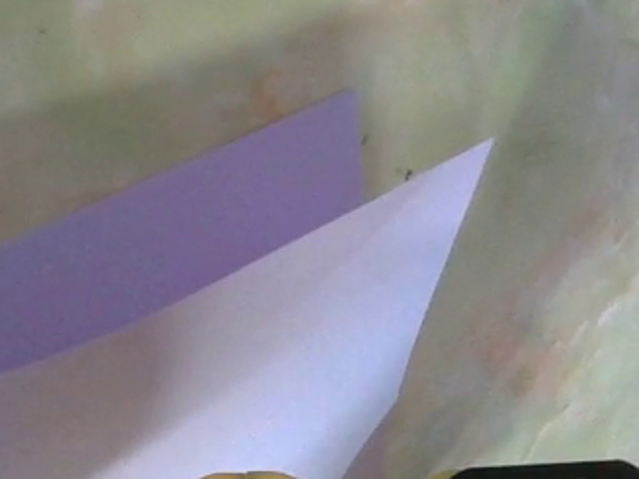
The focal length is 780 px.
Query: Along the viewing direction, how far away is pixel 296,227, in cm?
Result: 13.4
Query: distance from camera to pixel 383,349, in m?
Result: 0.164
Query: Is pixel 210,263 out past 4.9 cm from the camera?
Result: Yes
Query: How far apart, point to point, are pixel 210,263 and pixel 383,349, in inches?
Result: 2.2
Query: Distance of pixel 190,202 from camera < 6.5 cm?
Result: No
